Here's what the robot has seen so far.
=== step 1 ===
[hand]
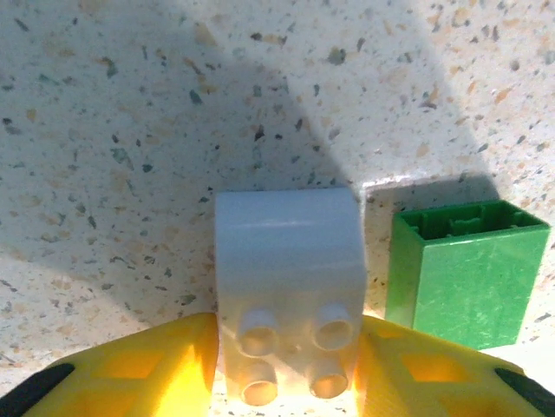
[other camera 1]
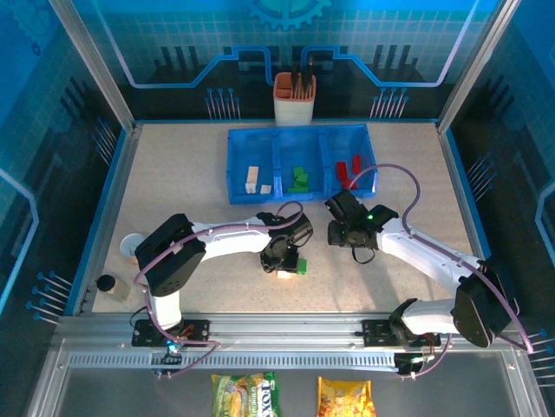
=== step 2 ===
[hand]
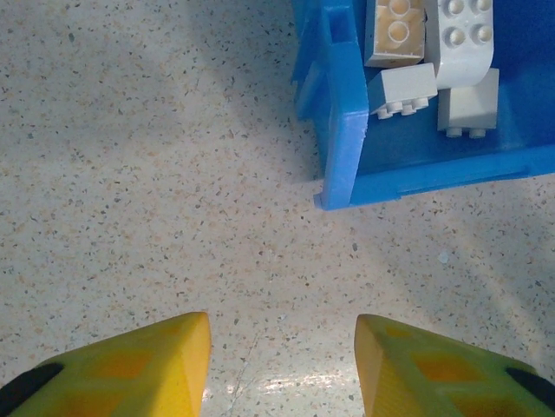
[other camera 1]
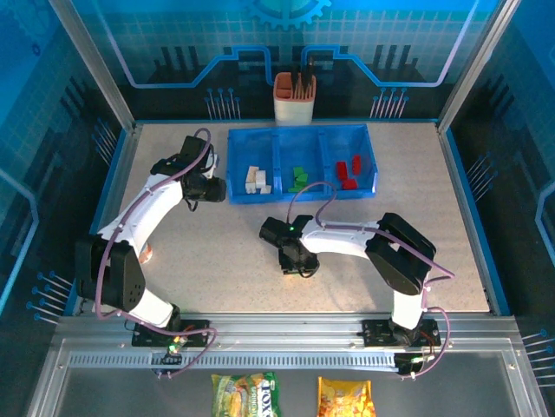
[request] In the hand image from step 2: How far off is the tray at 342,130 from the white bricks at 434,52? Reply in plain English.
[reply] A string stretched from the white bricks at 434,52 to the tray at 342,130 would measure 11.8 centimetres.
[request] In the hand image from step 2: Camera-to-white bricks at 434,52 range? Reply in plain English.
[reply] The white bricks at 434,52 are at a depth of 19.6 centimetres.
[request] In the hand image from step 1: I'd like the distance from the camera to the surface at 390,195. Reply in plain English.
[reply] In camera coordinates, the surface at 390,195 has a depth of 8.5 centimetres.
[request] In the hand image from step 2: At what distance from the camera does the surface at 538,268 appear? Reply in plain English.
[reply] Relative to the camera, the surface at 538,268 sits at a depth of 23.9 centimetres.
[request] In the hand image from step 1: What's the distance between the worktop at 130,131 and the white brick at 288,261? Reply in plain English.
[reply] distance from the worktop at 130,131 to the white brick at 288,261 is roughly 4.3 centimetres
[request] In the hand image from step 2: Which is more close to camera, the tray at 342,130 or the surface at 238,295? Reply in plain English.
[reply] In the depth comparison of the tray at 342,130 and the surface at 238,295, the closer one is the tray at 342,130.
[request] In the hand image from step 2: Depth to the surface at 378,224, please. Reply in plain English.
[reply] The estimated depth of the surface at 378,224 from the camera is 23.2 centimetres.
